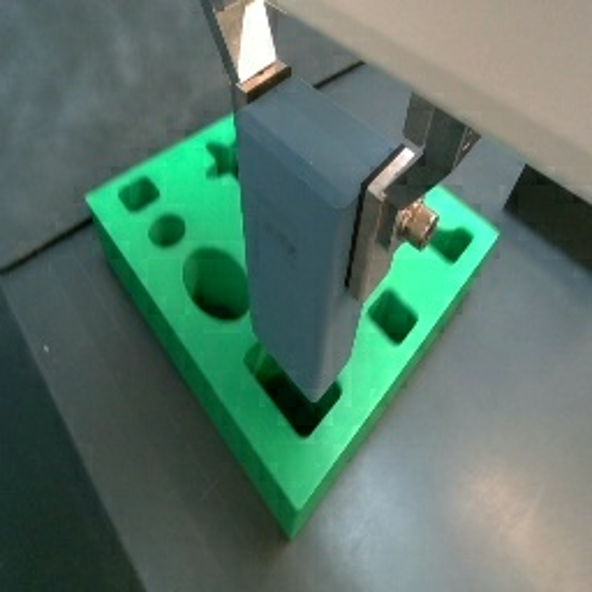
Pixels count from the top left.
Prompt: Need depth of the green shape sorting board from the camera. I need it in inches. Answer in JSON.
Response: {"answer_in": 10.7}

